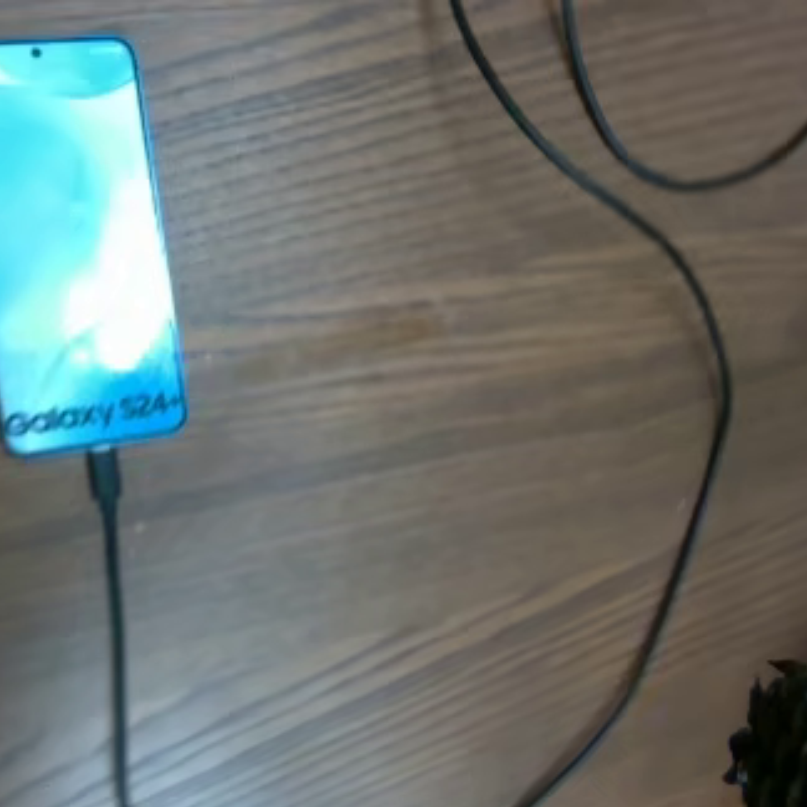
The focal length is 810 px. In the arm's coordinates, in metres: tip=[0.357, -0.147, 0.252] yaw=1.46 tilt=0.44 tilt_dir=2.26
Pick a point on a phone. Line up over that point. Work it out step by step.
Phone: pixel (46, 120)
Where the gripper would land: (118, 442)
Gap right in the picture ~ -0.024 m
Gap up in the picture ~ 0.125 m
Picture right, in the arm's axes = (cos(yaw), sin(yaw)) = (cos(1.46), sin(1.46)) = (0.111, 0.994)
Picture up, in the arm's axes = (-sin(yaw), cos(yaw)) = (-0.994, 0.111)
Move = gap right * picture right + gap up * picture up = -0.024 * (0.111, 0.994) + 0.125 * (-0.994, 0.111) = (-0.127, -0.010) m
New position = tip + move = (0.357, -0.147) + (-0.127, -0.010) = (0.230, -0.157) m
Length of the move = sqrt((-0.127)**2 + (-0.010)**2) = 0.127 m
Lined up before the move (within 0.02 m)? 0.127 >= 0.02, so no
